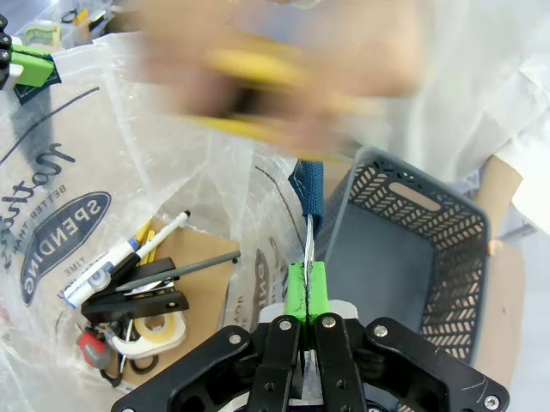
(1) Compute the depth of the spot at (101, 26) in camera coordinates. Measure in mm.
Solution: 1083 millimetres or so.
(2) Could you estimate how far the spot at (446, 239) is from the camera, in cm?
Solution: I'd estimate 49.9 centimetres.
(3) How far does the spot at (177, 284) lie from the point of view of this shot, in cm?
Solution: Estimated at 36.6 centimetres.
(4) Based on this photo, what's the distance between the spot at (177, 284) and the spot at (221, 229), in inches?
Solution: Approximately 3.5 inches.
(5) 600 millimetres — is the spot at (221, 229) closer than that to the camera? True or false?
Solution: true
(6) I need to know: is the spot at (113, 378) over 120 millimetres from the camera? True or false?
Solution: true
